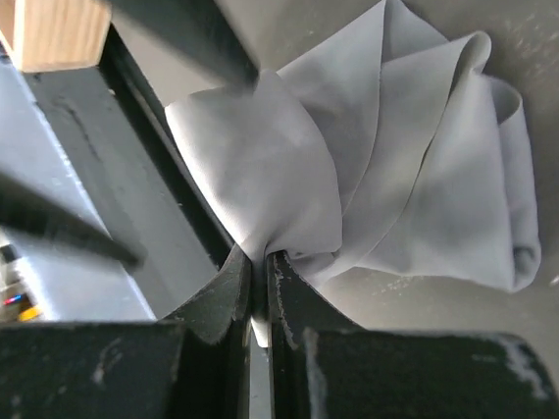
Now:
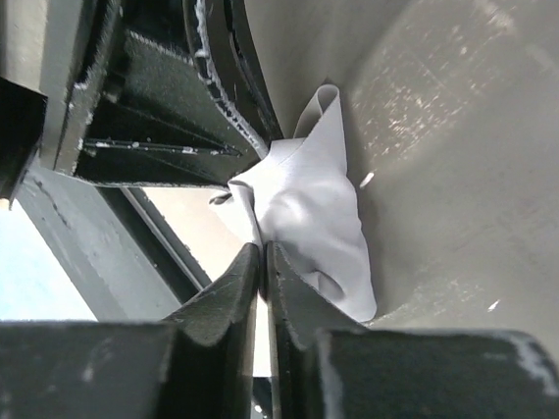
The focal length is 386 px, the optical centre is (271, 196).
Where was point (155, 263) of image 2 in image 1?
[180, 202]
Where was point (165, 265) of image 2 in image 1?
[189, 205]
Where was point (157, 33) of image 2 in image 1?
moved
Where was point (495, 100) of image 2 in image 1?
out of view
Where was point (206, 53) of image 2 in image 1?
out of view
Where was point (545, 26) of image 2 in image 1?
out of view
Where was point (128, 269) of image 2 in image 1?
[153, 206]
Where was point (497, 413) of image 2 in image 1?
on the gripper
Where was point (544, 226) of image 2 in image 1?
out of view
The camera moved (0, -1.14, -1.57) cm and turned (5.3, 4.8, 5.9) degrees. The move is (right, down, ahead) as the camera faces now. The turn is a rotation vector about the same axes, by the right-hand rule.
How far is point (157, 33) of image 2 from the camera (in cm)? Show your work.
In image 1: it moved, so can't triangulate
Depth by eye ≈ 8.1 cm
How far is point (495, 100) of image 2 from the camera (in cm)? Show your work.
In image 1: out of view, so can't triangulate
Depth by eye ≈ 11.3 cm
